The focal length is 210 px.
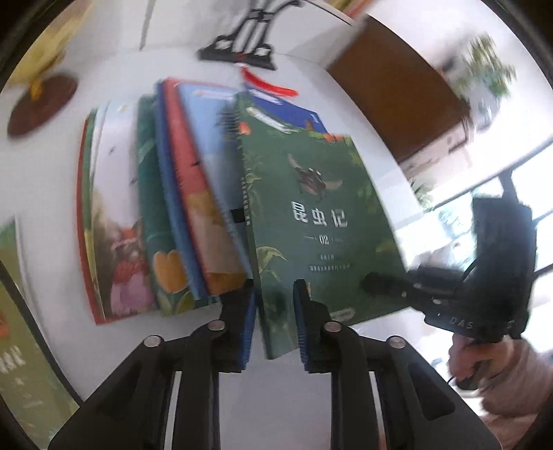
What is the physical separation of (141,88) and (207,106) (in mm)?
143

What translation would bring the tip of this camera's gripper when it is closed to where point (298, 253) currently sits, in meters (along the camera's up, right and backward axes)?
(0.019, 0.018, -0.017)

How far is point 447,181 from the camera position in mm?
1254

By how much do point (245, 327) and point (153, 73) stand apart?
0.348 m

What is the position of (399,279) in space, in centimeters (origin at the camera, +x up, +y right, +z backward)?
(-4.2, 10.7, -15.5)

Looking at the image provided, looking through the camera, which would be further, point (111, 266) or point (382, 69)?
point (382, 69)

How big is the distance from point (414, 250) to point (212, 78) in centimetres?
47.2

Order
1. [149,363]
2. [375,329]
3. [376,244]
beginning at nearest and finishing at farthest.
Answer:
[149,363] → [376,244] → [375,329]

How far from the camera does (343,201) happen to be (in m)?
0.186

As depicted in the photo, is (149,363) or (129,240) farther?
(129,240)

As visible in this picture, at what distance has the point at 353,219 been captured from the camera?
0.186 meters

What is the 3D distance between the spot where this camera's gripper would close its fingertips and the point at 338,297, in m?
0.061

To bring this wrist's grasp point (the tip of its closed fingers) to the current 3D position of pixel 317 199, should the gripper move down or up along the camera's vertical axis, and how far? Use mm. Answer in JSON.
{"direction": "up", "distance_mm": 60}

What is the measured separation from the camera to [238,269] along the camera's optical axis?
142mm

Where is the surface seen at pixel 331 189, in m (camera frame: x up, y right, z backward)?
(0.037, 0.052, -0.183)

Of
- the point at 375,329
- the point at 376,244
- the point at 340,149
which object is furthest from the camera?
the point at 375,329

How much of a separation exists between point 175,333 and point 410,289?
0.633 ft

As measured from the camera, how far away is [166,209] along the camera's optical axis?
0.484ft

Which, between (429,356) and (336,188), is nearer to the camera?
(336,188)

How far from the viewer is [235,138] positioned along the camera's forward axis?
0.177 metres

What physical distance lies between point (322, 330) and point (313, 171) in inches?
5.47

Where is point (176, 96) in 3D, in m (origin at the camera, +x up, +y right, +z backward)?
(0.126, -0.092, -0.157)

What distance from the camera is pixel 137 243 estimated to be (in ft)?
0.451

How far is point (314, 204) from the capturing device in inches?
6.56

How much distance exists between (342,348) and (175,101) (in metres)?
0.216

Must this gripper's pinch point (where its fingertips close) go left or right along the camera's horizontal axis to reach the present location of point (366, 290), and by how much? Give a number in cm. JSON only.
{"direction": "right", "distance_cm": 8.1}

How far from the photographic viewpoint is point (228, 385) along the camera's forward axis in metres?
0.144
